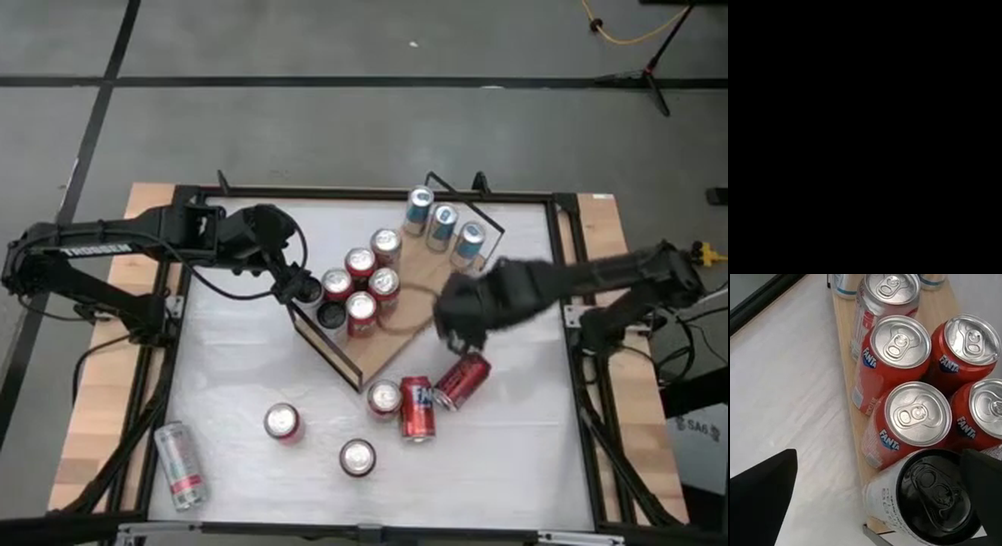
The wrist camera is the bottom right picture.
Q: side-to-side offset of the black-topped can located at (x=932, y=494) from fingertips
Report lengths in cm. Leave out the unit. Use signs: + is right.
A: 3.6
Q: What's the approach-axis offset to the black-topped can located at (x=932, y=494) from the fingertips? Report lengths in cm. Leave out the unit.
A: 2.4
